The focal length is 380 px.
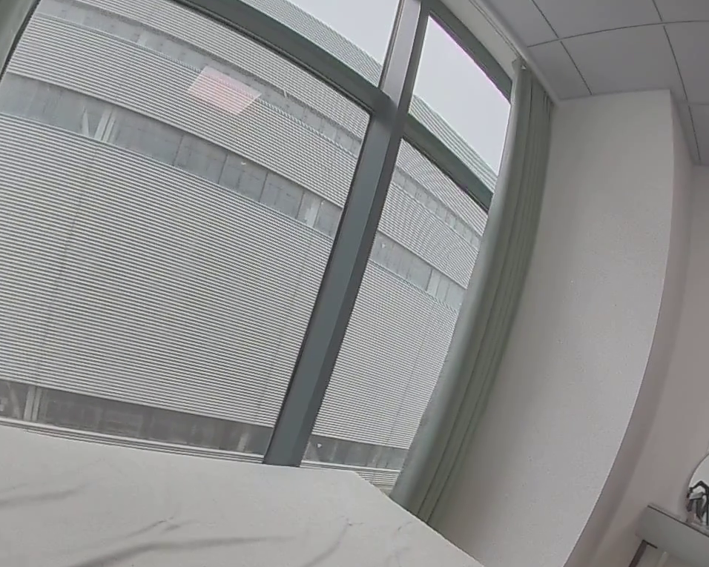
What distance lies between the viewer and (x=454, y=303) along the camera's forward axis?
83.00 inches

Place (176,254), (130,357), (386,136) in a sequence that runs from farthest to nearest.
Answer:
(386,136)
(176,254)
(130,357)

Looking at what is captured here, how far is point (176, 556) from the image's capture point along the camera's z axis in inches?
21.97

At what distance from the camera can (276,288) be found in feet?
4.995

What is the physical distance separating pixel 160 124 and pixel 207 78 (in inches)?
10.36

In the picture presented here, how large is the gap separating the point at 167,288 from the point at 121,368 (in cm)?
32.0

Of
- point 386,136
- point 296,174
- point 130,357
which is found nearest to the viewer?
point 130,357

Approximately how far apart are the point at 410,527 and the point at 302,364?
77.4cm

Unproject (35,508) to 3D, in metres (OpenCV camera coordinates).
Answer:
(-0.609, 0.415, 0.482)

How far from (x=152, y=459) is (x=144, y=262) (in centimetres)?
65.5

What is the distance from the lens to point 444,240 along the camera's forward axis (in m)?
2.050

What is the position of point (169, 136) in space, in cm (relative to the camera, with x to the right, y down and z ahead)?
(-58.8, -53.7, 122.5)

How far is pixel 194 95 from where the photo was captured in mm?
1283

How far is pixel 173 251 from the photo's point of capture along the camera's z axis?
1234mm

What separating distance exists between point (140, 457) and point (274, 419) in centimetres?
66.3

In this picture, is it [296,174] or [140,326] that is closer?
[140,326]

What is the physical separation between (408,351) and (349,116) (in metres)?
1.097

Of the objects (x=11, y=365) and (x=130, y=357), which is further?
(x=130, y=357)

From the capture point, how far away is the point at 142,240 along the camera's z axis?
3.807ft

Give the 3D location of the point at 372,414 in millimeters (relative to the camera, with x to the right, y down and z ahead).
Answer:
(102, 598, 1758)

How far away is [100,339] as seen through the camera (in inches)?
41.39

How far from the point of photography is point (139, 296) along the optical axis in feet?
3.775

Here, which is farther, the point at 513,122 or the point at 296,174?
the point at 513,122
